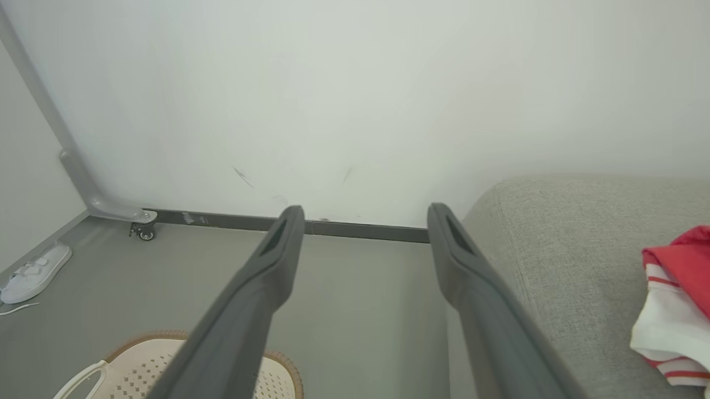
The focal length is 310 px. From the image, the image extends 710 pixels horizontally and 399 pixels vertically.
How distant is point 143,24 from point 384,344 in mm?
746

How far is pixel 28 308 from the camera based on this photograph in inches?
25.45

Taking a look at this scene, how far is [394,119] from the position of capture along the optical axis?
59.6cm

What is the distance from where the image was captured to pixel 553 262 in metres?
0.268

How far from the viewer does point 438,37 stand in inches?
19.64

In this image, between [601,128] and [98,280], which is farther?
[98,280]

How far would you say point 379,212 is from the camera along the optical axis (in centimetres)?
74.3

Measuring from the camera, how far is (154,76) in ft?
2.037

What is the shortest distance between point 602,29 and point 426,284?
1.749 feet

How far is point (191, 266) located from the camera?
2.423 feet

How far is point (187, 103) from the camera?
2.124 feet

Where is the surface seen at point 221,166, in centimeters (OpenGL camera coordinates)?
(-31.6, 7.7, -73.2)

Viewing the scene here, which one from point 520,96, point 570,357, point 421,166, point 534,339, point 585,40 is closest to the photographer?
point 534,339

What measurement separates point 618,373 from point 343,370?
0.434 meters

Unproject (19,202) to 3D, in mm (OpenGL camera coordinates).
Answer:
(-745, -6, -645)

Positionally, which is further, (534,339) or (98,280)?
(98,280)

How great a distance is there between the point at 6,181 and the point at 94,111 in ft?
0.759

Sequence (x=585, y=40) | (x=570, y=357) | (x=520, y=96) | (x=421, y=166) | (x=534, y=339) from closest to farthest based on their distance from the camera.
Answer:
(x=534, y=339)
(x=570, y=357)
(x=585, y=40)
(x=520, y=96)
(x=421, y=166)

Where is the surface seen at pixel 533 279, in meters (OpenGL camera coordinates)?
(0.153, -0.068, -0.267)

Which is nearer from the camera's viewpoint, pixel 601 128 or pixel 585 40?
pixel 585 40

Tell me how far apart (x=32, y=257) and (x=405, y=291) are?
85.9cm

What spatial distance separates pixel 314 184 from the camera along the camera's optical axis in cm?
72.3

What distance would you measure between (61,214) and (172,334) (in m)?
0.584
